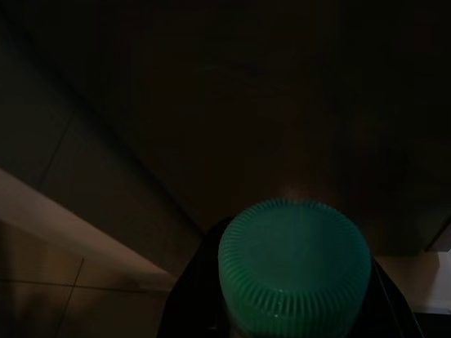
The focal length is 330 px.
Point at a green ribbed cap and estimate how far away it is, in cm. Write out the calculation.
Location: (294, 257)
Opposite edges: (220, 275), (368, 275)
Size in the image = 368 − 220 = 148 px
Actual size ≈ 3.1 cm
Distance from the camera = focal length × actual size / size in the image = 330 × 3.1 / 148 = 6.9 cm
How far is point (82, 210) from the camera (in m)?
0.47
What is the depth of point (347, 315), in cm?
6.4
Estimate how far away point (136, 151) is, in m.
0.51
